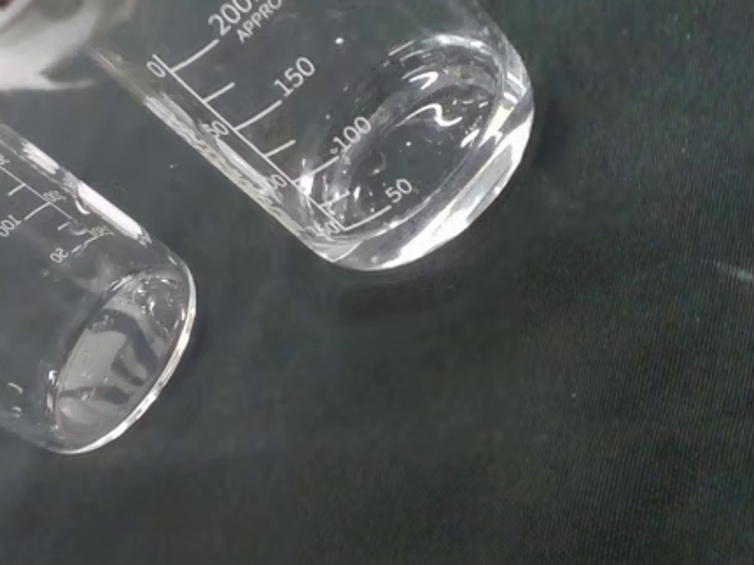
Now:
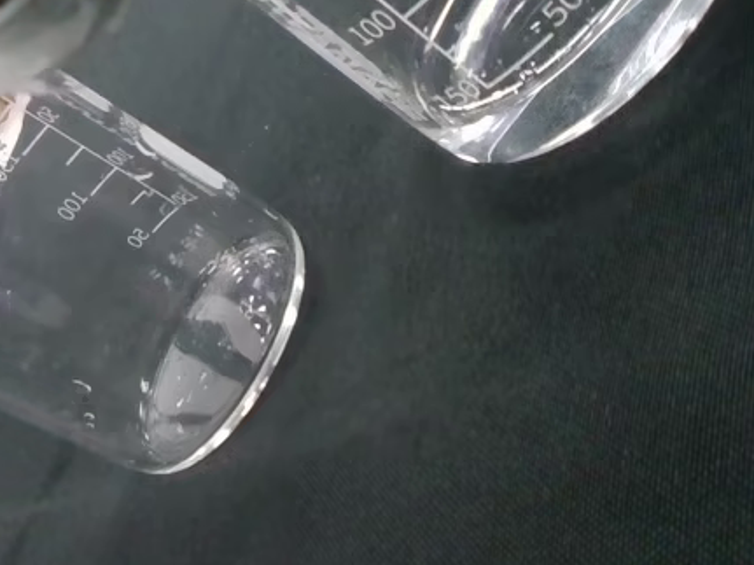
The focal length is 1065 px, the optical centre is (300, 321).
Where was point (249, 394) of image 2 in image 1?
[144, 402]
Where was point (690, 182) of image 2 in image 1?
[465, 322]
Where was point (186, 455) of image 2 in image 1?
[87, 442]
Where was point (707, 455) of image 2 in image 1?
[445, 512]
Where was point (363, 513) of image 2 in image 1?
[224, 512]
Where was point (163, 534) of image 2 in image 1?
[64, 503]
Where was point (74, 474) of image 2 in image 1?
out of view
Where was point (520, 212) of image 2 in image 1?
[357, 310]
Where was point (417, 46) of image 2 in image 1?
[299, 196]
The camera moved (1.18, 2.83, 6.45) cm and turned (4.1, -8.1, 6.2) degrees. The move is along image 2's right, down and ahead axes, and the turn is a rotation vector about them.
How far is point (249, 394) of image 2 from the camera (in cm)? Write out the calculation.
Same point in image 1: (144, 402)
Lens distortion: small
With the camera's turn undone = (144, 402) rotated by (-4.1, 8.1, -6.2) degrees = (309, 486)
Disparity in y = 486 - 394 = 92 px
Pixels from centre = 486 - 321 = 165 px
Depth = (focal length · move down - pixels from centre · move ahead) / disparity = (1065 · 2.83 - 165 · 6.45) / 92 = (3013.95 - 1064.25) / 92 = 1949.7 / 92 = 21.2 cm
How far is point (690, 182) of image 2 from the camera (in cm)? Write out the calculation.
Same point in image 1: (465, 322)
Lens distortion: small
With the camera's turn undone = (465, 322) rotated by (-4.1, 8.1, -6.2) degrees = (627, 373)
Disparity in y = 373 - 182 = 191 px
Pixels from centre = 373 - 321 = 52 px
Depth = (focal length · move down - pixels from centre · move ahead) / disparity = (1065 · 2.83 - 52 · 6.45) / 191 = (3013.95 - 335.4) / 191 = 2678.55 / 191 = 14.0 cm
